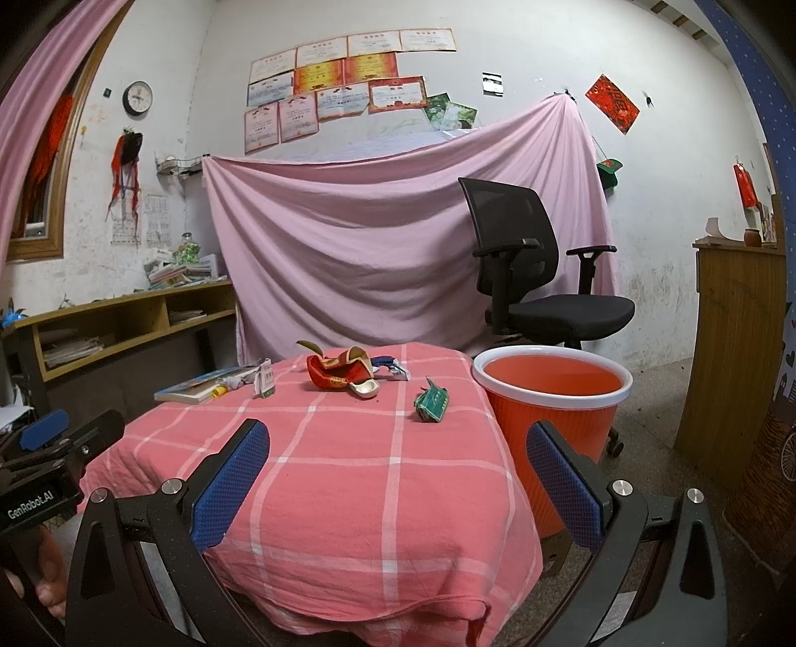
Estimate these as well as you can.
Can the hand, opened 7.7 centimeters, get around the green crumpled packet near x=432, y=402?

Yep

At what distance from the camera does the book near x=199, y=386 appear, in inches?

18.4 inches

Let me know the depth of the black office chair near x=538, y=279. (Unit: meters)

1.168 meters

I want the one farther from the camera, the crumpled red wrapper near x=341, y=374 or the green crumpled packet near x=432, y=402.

The crumpled red wrapper

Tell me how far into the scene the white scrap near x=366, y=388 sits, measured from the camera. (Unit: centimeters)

39.2 centimeters

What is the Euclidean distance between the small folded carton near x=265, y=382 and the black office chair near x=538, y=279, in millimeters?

1127 millimeters

